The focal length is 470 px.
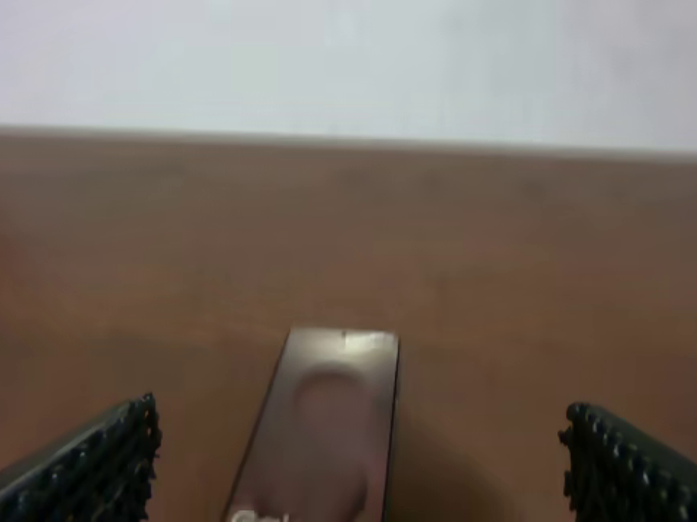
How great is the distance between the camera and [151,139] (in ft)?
1.935

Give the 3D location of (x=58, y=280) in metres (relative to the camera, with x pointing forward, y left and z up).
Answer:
(0.373, 0.222, -0.015)

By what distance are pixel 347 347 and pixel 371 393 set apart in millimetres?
40

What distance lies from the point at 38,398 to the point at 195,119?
0.405 m

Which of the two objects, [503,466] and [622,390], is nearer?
[503,466]

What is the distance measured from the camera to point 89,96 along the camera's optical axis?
1.929ft

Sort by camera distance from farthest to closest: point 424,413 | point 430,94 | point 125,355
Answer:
point 430,94, point 125,355, point 424,413

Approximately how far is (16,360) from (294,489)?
0.665ft

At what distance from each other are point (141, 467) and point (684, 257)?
455mm

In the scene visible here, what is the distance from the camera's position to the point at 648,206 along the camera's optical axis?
0.468 m

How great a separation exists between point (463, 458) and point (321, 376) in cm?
9.7

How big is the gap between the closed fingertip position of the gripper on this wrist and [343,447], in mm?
173

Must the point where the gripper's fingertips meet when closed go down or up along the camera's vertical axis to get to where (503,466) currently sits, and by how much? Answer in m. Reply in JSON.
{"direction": "down", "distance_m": 0.076}

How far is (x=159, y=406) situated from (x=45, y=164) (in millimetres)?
387

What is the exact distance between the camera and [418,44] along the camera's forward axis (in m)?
0.527

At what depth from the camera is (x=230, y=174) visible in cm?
51.6

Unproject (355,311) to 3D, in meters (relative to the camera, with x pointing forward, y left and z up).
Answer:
(0.345, -0.005, -0.036)

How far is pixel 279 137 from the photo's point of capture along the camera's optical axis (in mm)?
602

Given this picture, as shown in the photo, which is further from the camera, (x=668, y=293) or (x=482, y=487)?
(x=668, y=293)

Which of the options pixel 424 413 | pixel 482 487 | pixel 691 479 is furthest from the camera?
pixel 424 413

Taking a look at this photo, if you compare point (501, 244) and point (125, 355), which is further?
point (501, 244)

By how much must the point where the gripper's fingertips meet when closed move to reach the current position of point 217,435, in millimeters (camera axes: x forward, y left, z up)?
(170, 77, -63)

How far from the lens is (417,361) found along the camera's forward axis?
307 mm

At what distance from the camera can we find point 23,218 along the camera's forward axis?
445 mm

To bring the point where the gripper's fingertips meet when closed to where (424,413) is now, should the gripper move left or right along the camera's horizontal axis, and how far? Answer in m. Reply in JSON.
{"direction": "right", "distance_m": 0.041}

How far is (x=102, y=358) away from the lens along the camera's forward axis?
310 millimetres

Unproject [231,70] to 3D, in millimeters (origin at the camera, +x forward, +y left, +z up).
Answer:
(558, 136, 223)
